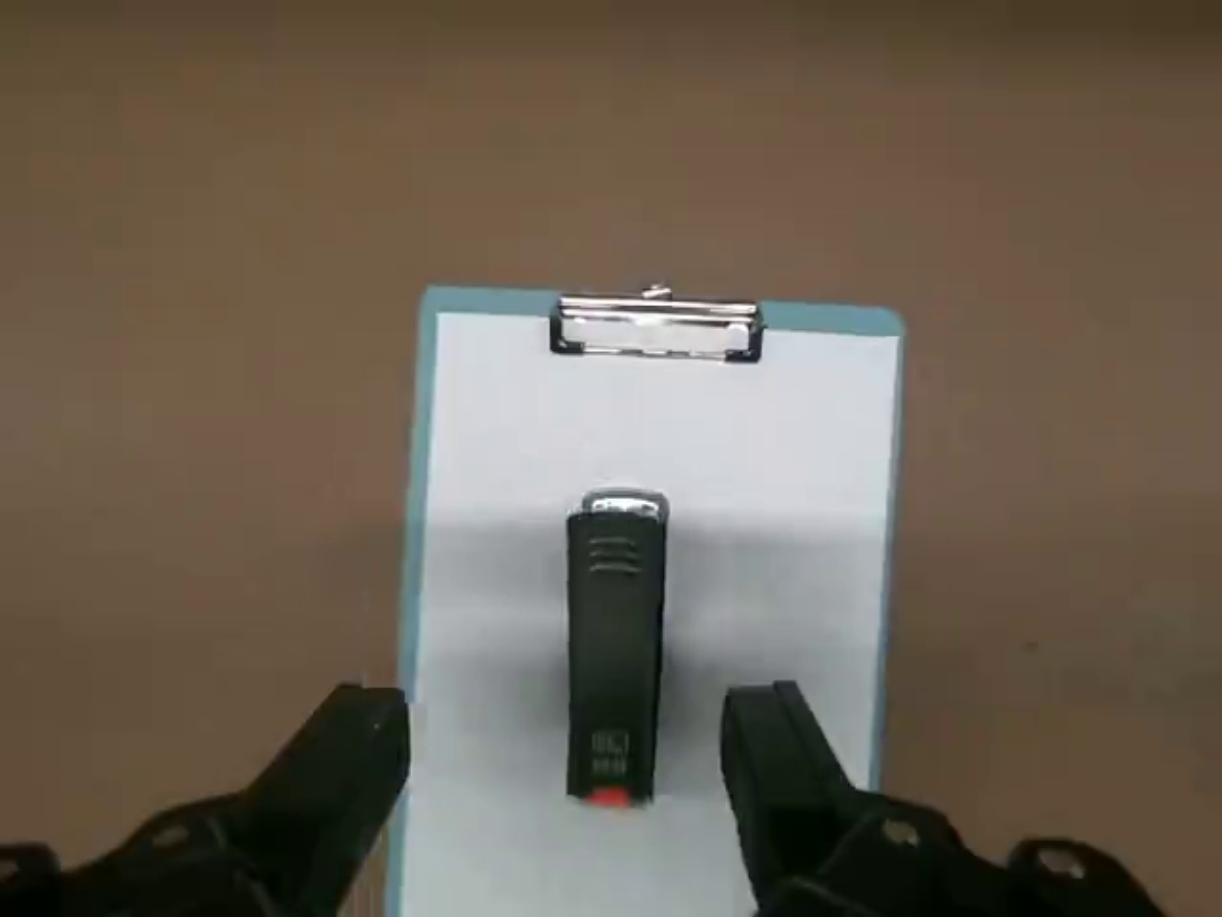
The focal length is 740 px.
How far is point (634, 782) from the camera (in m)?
0.28
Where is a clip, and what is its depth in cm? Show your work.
Position in the image: (655, 331)
Edges: (550, 319), (762, 329)
Apparent span = sqrt((762 - 550)**2 + (329 - 319)**2) = 212 px
Real span ~ 9.5 cm
Depth = focal length * real span / apparent span = 740 * 9.5 / 212 = 33.2 cm
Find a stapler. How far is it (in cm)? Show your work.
Position in the image: (617, 648)
Edges: (568, 644), (661, 648)
Apparent span = sqrt((661 - 568)**2 + (648 - 644)**2) = 93 px
Real span ~ 3.5 cm
Depth = focal length * real span / apparent span = 740 * 3.5 / 93 = 27.8 cm
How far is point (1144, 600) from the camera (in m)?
0.33
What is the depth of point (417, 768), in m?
0.34
